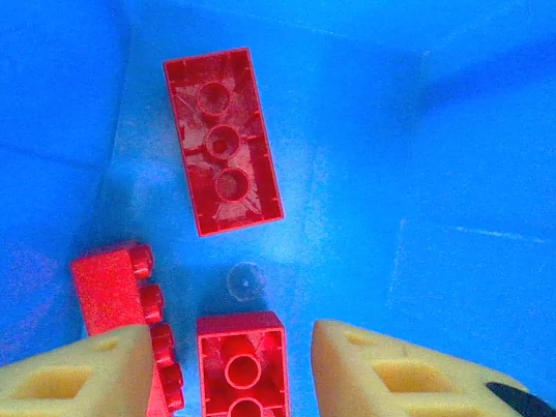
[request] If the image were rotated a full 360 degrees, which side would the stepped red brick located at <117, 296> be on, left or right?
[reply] left
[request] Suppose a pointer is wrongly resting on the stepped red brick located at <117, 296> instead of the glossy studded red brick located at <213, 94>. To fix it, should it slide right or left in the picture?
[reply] right
